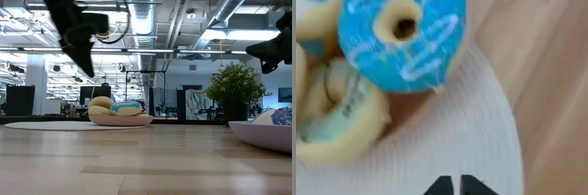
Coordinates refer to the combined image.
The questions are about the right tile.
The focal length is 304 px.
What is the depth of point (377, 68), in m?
0.183
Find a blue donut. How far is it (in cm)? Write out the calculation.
Pixel: (400, 27)
Edges: (338, 29), (465, 29)
Apparent size = 465 - 338 = 127 px
Actual size ≈ 7.8 cm
Depth = focal length * actual size / apparent size = 304 * 7.8 / 127 = 18.7 cm
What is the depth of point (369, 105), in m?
0.195
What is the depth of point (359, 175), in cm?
23.9
